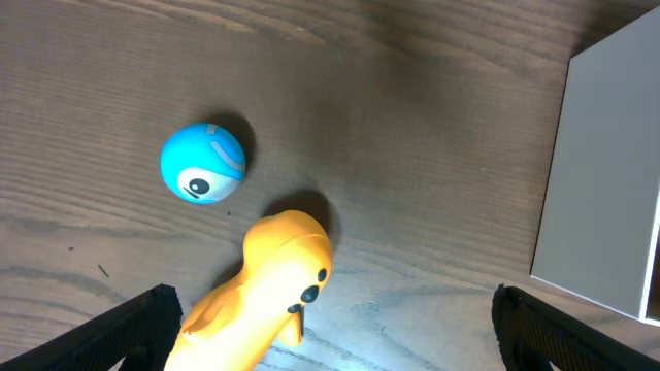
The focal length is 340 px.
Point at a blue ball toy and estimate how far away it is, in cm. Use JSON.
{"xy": [202, 155], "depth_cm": 22.3}
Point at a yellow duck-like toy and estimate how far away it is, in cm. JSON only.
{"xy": [245, 313], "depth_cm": 21.1}
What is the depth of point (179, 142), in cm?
22.5
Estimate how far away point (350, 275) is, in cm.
27.6
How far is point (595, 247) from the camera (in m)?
0.207
